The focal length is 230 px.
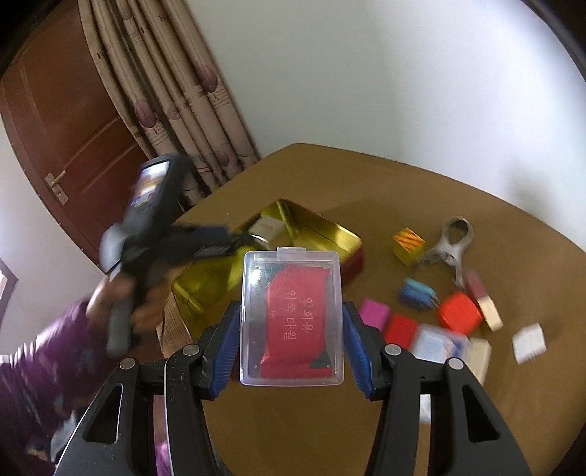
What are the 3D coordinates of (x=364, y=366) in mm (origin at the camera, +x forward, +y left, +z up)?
(70, -26, -43)

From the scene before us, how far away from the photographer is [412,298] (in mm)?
231

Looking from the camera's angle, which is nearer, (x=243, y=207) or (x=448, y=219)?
(x=448, y=219)

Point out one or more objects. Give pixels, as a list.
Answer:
- clear case (292, 319)

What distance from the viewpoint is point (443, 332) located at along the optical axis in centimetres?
18.8

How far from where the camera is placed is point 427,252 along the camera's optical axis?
270 millimetres

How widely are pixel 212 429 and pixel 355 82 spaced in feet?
2.06

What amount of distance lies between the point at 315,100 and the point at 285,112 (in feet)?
0.52

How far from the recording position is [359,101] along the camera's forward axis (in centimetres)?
39.3

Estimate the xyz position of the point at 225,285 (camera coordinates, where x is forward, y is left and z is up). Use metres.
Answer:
(0.345, 0.109, -0.060)

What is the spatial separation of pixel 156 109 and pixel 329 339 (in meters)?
1.02

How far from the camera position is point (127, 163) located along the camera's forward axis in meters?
0.73

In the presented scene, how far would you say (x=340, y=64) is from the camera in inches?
13.76

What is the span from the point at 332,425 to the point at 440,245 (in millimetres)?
264

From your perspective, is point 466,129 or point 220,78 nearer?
point 466,129

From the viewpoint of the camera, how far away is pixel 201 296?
0.34 metres

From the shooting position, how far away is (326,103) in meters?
0.47

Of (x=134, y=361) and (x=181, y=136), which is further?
(x=181, y=136)
